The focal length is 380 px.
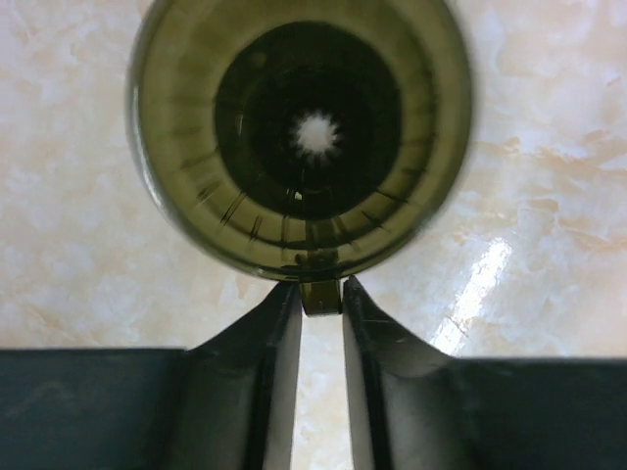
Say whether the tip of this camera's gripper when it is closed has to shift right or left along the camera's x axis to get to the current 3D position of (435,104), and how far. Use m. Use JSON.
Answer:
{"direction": "right", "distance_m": 0.037}

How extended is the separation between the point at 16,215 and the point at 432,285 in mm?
238

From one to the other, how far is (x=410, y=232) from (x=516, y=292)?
0.111 m

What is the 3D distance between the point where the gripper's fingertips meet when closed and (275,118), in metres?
0.071

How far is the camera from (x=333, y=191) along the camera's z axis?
0.162 metres

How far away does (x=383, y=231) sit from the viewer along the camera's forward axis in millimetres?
128

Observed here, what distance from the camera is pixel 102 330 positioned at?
0.739ft

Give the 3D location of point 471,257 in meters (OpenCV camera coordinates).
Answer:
(0.080, 0.011, 0.199)

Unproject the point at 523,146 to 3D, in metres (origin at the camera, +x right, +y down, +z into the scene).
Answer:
(0.101, -0.044, 0.188)

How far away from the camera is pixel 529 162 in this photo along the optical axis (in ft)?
0.618

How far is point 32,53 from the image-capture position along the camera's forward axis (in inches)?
7.98

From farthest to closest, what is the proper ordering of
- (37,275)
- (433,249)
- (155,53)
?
1. (37,275)
2. (433,249)
3. (155,53)

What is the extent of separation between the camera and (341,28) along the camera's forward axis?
0.132 meters

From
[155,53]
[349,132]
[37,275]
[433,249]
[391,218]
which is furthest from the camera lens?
[37,275]

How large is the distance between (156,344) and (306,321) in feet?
0.297

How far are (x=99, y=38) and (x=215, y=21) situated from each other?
0.396 feet

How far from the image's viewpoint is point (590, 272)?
7.64 inches

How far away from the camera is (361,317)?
0.098 meters

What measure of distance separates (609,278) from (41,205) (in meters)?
0.310

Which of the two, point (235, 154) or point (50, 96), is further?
point (50, 96)

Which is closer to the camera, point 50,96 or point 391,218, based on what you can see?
point 391,218

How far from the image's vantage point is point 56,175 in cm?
21.2

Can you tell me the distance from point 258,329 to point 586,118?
188 millimetres

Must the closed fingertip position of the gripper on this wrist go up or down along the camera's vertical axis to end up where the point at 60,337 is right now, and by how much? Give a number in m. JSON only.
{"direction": "down", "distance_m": 0.042}

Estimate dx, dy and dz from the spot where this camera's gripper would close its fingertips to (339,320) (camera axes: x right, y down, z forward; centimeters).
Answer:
(1.1, 2.8, 6.1)

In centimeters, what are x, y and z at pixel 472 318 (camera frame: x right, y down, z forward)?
(8.2, 4.4, 20.4)

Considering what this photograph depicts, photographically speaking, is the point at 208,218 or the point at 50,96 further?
the point at 50,96
